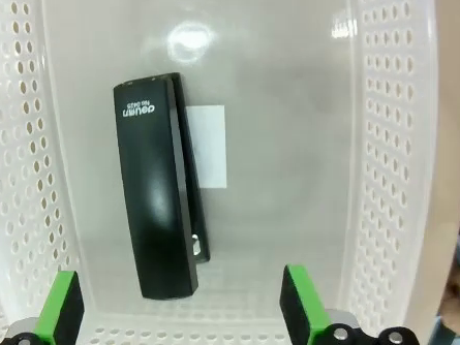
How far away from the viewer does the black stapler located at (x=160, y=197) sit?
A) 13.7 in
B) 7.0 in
B
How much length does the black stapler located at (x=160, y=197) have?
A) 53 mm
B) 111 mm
B
